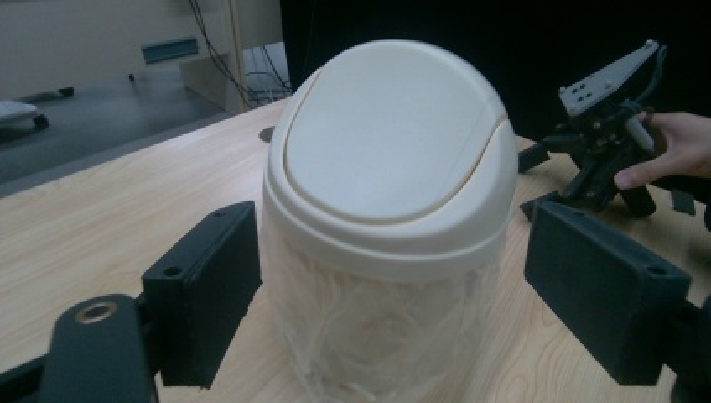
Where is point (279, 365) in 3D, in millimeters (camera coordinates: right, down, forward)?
(-51, 111, 245)

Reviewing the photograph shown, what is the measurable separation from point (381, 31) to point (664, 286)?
1.219m

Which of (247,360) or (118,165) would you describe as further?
(118,165)

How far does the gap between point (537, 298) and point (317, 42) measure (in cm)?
130.4

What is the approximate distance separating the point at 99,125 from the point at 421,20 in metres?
1.481

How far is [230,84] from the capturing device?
1.661m

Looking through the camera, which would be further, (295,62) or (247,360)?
(295,62)

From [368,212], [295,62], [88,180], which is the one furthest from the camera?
[295,62]

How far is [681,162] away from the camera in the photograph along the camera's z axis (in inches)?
12.05

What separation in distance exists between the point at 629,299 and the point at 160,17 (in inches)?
61.75

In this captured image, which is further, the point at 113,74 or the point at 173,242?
the point at 113,74

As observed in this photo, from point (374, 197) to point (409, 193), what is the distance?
0.048 feet

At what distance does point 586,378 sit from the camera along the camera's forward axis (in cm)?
25.0

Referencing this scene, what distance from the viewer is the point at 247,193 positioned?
1.272 feet

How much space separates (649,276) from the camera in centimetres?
6.4

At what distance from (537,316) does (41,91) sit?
1493 mm

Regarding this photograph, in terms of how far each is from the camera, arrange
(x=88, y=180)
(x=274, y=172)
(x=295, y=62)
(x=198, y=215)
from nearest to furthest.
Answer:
(x=274, y=172), (x=198, y=215), (x=88, y=180), (x=295, y=62)

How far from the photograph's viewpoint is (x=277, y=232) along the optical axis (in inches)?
6.91

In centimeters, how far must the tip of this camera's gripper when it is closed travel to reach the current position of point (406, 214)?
3.8

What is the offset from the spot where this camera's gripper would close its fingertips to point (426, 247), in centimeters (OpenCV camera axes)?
(1.9, 1.3, 3.7)

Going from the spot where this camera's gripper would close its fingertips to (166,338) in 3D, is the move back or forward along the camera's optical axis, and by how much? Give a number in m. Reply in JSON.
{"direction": "back", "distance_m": 0.047}

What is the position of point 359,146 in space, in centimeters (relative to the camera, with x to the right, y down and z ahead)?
(0.3, -2.4, 16.4)

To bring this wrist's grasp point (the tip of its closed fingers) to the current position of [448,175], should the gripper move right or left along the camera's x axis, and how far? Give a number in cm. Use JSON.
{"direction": "right", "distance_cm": 2.9}

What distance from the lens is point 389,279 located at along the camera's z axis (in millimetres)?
154

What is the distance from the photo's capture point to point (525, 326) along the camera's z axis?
0.280 meters

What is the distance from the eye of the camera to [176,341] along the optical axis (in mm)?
65

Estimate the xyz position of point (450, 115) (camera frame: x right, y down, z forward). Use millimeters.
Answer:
(42, -37, 158)
